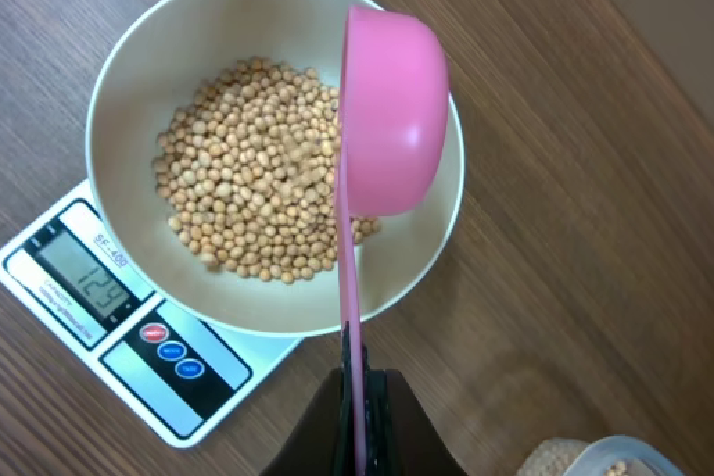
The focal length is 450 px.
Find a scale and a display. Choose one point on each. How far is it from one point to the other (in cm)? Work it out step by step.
Scale: at (180, 365), depth: about 25.4 cm
Display: at (63, 253), depth: about 24.7 cm
Difference in the image plane: about 9.0 cm
Depth difference = 25.4 - 24.7 = 0.7 cm
Distance = sqrt(difference in the image plane^2 + depth difference^2) = sqrt(9.0^2 + 0.7^2) = 9.0 cm
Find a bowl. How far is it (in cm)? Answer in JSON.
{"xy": [233, 18], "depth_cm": 22.0}
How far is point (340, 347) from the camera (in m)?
0.29
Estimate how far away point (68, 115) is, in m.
0.27
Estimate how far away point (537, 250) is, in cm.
34.4
